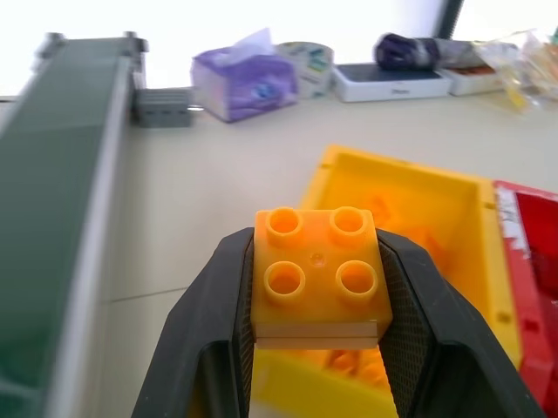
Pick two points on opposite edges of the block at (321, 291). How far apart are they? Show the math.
Actual size: about 3.6 cm
Edges: (321, 210), (321, 349)
Apparent size = 349 - 210 = 139 px
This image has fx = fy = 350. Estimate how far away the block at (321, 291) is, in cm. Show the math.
Distance from the camera = focal length * actual size / apparent size = 350 * 3.6 / 139 = 9.1 cm
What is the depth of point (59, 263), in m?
0.177
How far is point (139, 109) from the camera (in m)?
0.436
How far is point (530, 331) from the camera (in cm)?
15.6
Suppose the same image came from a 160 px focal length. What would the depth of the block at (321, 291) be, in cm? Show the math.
Distance from the camera = focal length * actual size / apparent size = 160 * 3.6 / 139 = 4.1 cm
